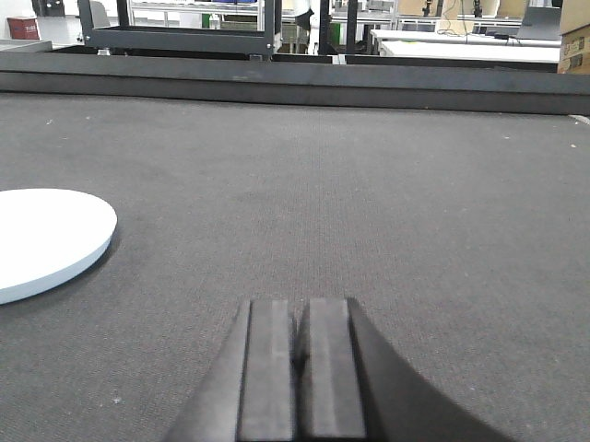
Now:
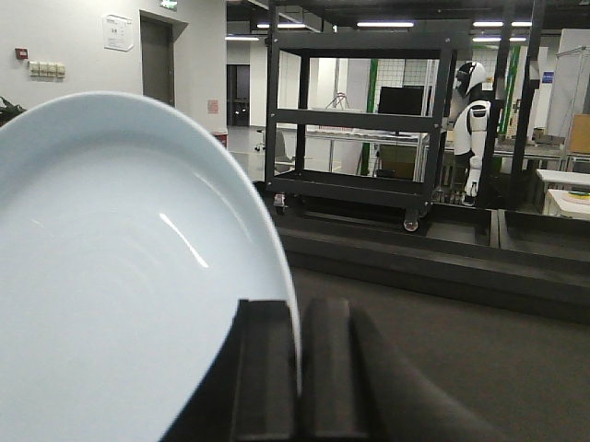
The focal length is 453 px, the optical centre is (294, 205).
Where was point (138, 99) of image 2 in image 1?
out of view
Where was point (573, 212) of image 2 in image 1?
[404, 54]
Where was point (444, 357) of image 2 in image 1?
[292, 140]
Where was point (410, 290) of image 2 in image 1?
[256, 102]
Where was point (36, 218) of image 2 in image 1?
out of view
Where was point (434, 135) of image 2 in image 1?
out of view
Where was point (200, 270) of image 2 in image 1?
out of view
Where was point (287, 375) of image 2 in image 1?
on the gripper
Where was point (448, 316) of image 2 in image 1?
[295, 115]
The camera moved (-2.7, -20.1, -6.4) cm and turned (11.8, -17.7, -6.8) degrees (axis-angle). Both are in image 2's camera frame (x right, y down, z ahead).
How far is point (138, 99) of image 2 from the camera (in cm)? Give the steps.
Same point in image 1: out of view, so can't triangulate
Depth by eye ≈ 16.1 cm
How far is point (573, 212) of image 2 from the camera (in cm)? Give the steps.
Same point in image 1: (404, 54)
Lens distortion: small
With the camera's turn undone = (404, 54) rotated by (-11.8, 17.7, 6.8) degrees = (575, 163)
Parallax in y = 163 - 212 = -49 px
Pixels from centre = 163 - 205 = -42 px
Depth = (focal length × move down - pixels from centre × move ahead) / parallax = (453 × (-20.1) - (-42) × (-6.4)) / (-49) = (-9105.3 - 268.8) / (-49) = -9374.1 / (-49) = 191.3 cm
